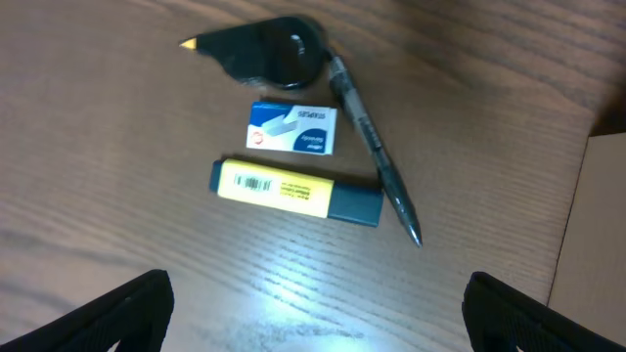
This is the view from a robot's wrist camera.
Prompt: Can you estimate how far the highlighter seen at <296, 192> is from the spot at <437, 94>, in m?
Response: The direct distance between the spot at <437, 94> and the highlighter seen at <296, 192> works out to 0.113 metres.

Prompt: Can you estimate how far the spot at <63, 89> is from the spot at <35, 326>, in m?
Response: The direct distance between the spot at <35, 326> and the spot at <63, 89> works out to 0.185 metres.

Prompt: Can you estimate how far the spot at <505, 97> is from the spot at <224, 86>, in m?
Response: The direct distance between the spot at <224, 86> and the spot at <505, 97> works out to 0.189 metres.

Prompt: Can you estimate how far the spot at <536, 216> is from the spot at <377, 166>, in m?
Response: The direct distance between the spot at <377, 166> and the spot at <536, 216> works out to 0.110 metres.

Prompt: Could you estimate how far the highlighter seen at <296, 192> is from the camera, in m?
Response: The distance from the camera to the highlighter seen at <296, 192> is 0.206 metres.

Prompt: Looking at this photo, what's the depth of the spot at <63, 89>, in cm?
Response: In camera coordinates, the spot at <63, 89> has a depth of 23.6 centimetres.

